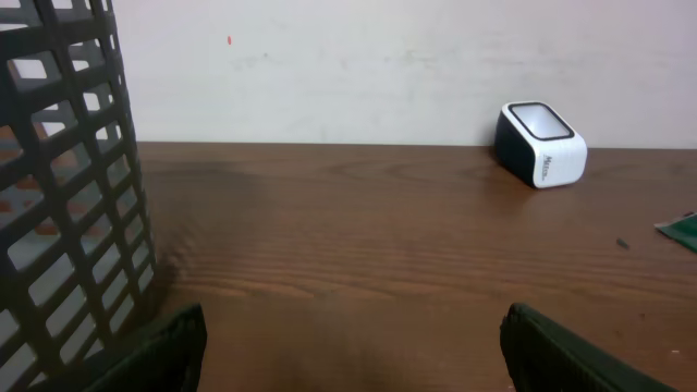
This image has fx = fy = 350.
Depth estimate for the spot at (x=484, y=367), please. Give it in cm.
26.4 centimeters
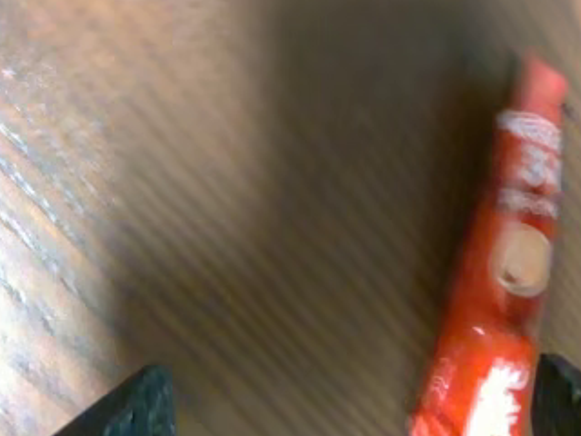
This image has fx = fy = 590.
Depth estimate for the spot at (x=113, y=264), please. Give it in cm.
12.7 centimeters
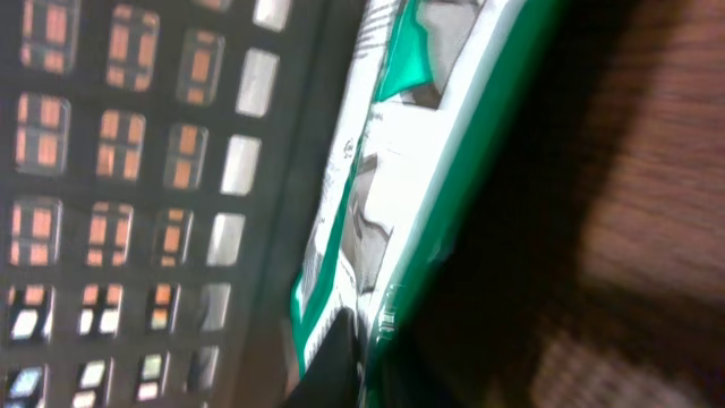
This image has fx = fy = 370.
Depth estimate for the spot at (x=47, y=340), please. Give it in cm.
14.9 centimeters
